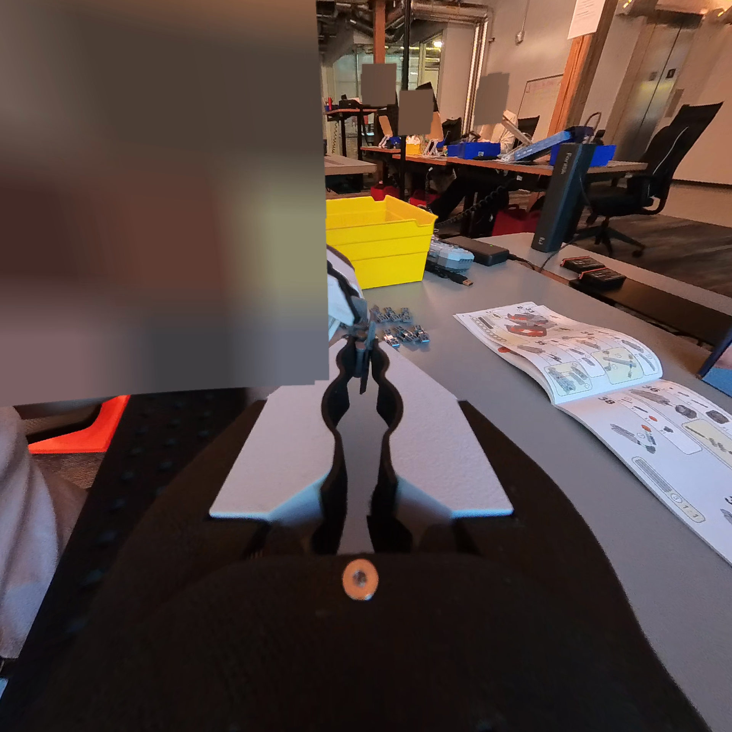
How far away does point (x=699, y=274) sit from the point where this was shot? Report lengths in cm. 234.8
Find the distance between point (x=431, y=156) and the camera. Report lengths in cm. 311.0
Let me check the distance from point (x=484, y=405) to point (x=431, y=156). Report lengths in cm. 359.9
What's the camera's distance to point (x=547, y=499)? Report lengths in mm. 66
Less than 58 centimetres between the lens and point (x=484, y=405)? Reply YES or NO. YES
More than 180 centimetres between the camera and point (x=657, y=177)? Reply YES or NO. YES
